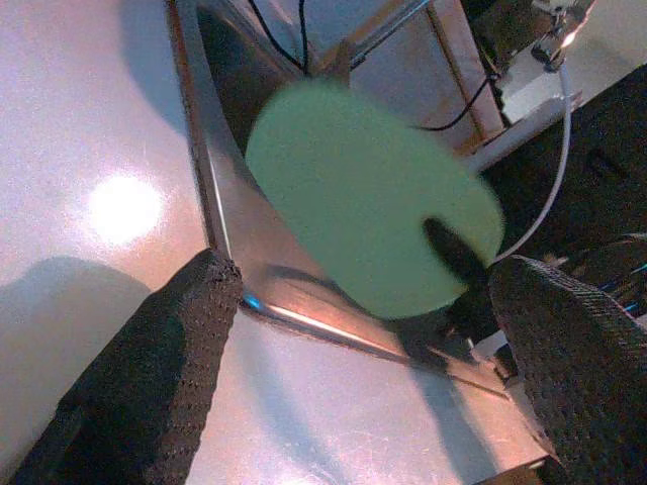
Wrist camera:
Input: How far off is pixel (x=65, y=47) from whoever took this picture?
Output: It's about 139 mm away.
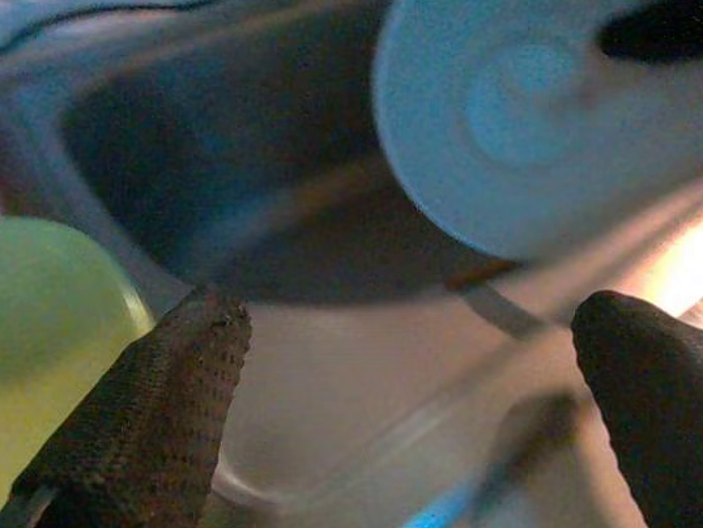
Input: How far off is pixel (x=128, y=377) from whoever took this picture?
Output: It's about 69 mm away.
